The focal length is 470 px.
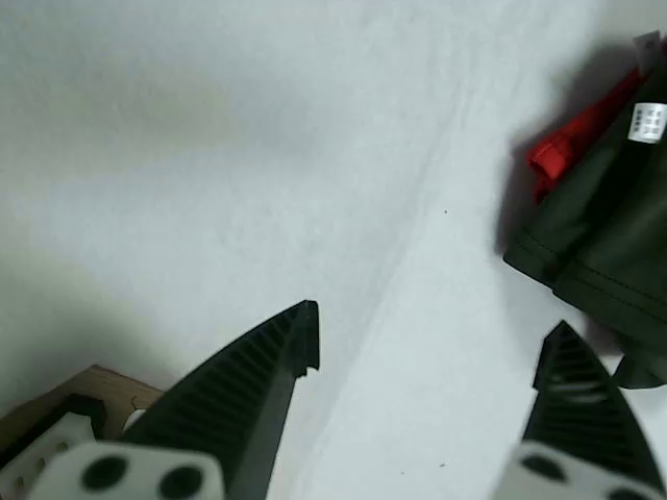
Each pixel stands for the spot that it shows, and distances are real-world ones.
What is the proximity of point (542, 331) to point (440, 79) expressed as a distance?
0.132 meters

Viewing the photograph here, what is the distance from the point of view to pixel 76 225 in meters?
0.191

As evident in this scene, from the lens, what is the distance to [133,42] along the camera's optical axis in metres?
0.184

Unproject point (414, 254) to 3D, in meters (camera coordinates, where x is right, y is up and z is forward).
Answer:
(0.040, -0.005, 0.217)

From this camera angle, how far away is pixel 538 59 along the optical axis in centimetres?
21.2

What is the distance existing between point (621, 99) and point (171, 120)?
19.1 centimetres

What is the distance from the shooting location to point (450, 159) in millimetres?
213

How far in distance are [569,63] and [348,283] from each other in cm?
14.1

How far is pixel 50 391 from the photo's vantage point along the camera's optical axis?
0.199 m

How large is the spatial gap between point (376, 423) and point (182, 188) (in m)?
0.142

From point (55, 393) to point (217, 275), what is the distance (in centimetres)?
8.2

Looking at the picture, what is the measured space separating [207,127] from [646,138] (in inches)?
6.75

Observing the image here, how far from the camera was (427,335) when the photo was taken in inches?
8.88

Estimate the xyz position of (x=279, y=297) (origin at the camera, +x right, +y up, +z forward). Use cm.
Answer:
(-2.1, -2.4, 21.0)

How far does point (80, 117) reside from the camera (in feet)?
0.606

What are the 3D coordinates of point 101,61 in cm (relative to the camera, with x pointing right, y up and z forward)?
(-8.7, 7.0, 18.3)

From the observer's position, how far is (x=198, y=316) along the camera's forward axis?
0.205 m

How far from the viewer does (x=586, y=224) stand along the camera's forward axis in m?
0.199
